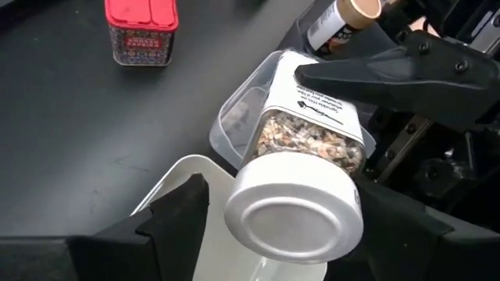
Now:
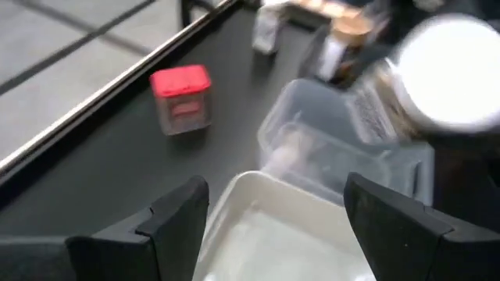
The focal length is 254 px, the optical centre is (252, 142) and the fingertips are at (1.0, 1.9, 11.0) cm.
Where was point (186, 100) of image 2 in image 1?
[145, 35]
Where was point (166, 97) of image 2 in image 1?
[120, 28]
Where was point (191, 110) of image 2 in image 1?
[149, 46]
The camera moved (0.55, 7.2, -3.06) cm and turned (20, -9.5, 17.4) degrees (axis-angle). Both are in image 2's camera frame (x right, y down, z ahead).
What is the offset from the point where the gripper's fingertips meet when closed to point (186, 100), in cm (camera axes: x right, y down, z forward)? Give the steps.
Same point in image 1: (145, 35)
Lens distortion: small
Without the rotation = (145, 35) rotated by (-20, 9.5, -17.4) degrees = (185, 157)
Disparity in y = 157 - 100 = 57 px
Pixels from centre = 157 - 142 = 15 px
Depth = (focal length * move down - pixels from centre * move ahead) / disparity = (254 * 7.2 - 15 * (-3.06)) / 57 = (1828.8 - (-45.9)) / 57 = 1874.7 / 57 = 32.9 cm
Right of the camera = (x - centre x) * depth / focal length = (186 - 252) * 32.9 / 254 = -8.5 cm
Down from the camera = (y - centre y) * depth / focal length = (100 - 142) * 32.9 / 254 = -5.4 cm
Offset = (right, down, depth) - fingertips = (-8.5, -5.4, 32.9) - (1.0, 1.9, 11.0) = (-9.5, -7.3, 21.9) cm
Between the fingers? no
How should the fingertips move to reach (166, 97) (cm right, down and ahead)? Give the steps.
Same point in image 1: (120, 28)
Lens distortion: small
Without the rotation = (120, 28) rotated by (-20, 9.5, -17.4) degrees = (164, 159)
Disparity in y = 159 - 97 = 62 px
Pixels from centre = 159 - 142 = 17 px
Depth = (focal length * move down - pixels from centre * move ahead) / disparity = (254 * 7.2 - 17 * (-3.06)) / 62 = (1828.8 - (-52.02)) / 62 = 1880.82 / 62 = 30.3 cm
Right of the camera = (x - centre x) * depth / focal length = (166 - 252) * 30.3 / 254 = -10.3 cm
Down from the camera = (y - centre y) * depth / focal length = (97 - 142) * 30.3 / 254 = -5.4 cm
Offset = (right, down, depth) - fingertips = (-10.3, -5.4, 30.3) - (1.0, 1.9, 11.0) = (-11.3, -7.3, 19.3) cm
Between the fingers? no
